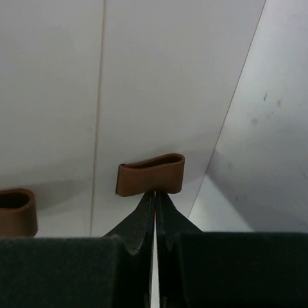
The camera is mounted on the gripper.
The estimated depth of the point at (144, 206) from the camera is 11.2 cm.
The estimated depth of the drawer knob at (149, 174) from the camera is 13.4 cm.
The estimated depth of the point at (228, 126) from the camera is 14.2 cm.
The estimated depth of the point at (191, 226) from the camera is 8.9 cm.
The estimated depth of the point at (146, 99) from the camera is 11.6 cm.
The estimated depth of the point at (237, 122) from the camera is 13.7 cm.
